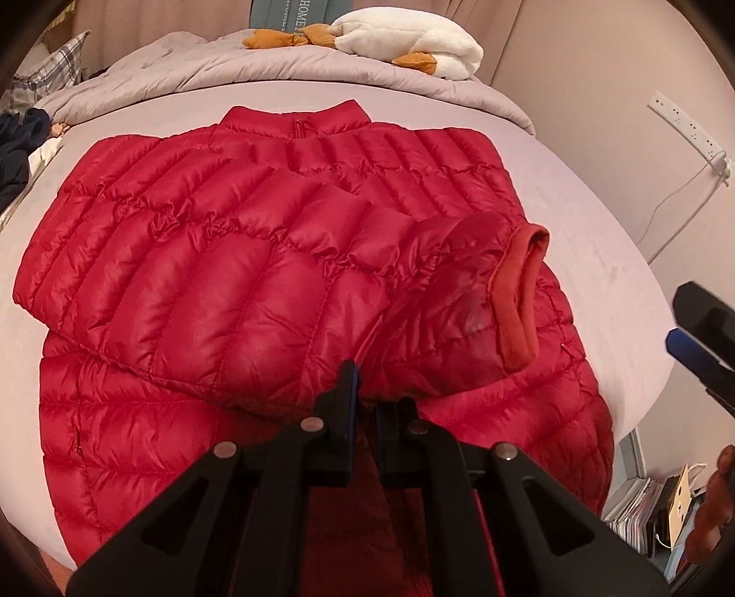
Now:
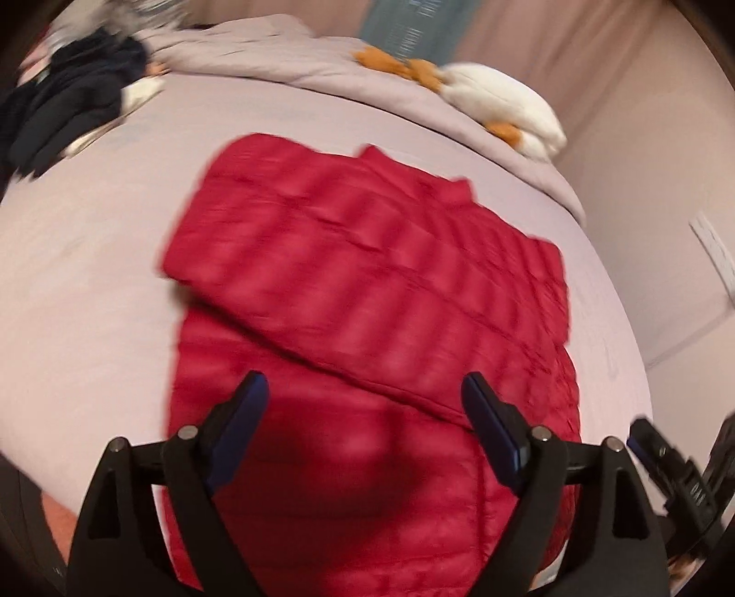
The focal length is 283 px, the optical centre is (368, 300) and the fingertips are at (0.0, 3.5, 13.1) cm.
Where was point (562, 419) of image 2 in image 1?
[549, 344]
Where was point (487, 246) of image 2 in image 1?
[377, 151]
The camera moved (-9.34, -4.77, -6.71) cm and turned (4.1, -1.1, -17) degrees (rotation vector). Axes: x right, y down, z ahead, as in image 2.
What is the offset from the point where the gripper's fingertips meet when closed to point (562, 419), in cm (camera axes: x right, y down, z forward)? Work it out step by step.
In image 1: (549, 344)
Lens distortion: too large to triangulate
Depth ≈ 23.9 cm
Right of the camera ≈ 21.7 cm
Down from the camera ≈ 13.3 cm
From the fingertips = (right, down, depth) - fingertips = (21.7, 13.3, 23.9) - (0.0, 3.5, 13.1) = (21.7, 9.8, 10.8) cm
Is that point where the fingertips would close? no
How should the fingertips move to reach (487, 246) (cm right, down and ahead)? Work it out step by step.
In image 1: (377, 151)
Lens distortion: too large to triangulate
Depth ≈ 29.8 cm
Right of the camera ≈ 13.6 cm
Down from the camera ≈ -6.1 cm
From the fingertips = (right, down, depth) - fingertips = (13.6, -6.1, 29.8) - (0.0, 3.5, 13.1) = (13.6, -9.6, 16.7) cm
Is that point where the fingertips would close? no
